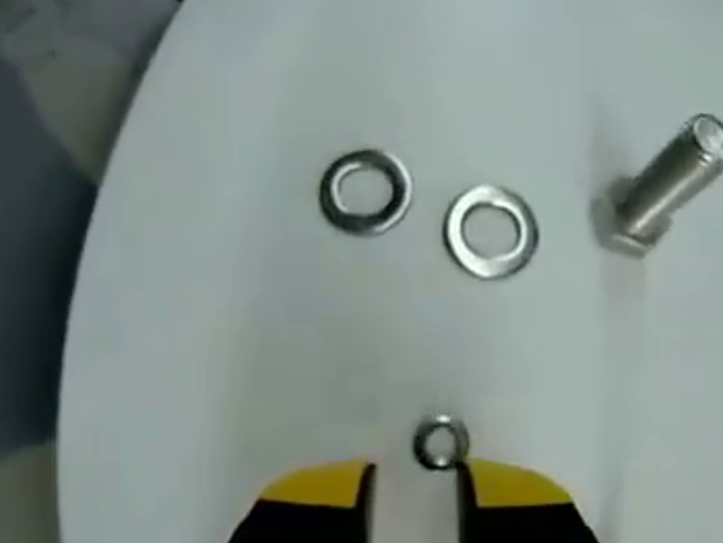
What is the depth value of the small washer located at (x=441, y=440)? Use cm.
=> Roughly 13.5 centimetres.
